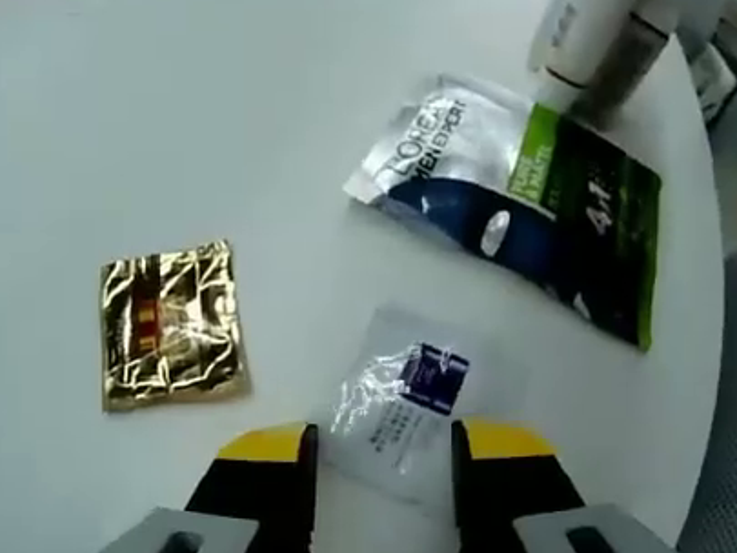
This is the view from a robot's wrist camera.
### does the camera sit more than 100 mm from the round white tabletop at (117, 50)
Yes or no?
Yes

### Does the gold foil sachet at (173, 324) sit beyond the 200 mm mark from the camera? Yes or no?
No

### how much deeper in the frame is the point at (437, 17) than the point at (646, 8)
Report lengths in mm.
114 mm.

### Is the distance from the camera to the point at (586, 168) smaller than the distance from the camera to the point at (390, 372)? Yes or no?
No

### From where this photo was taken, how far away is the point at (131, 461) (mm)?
Roughly 113 mm from the viewpoint.

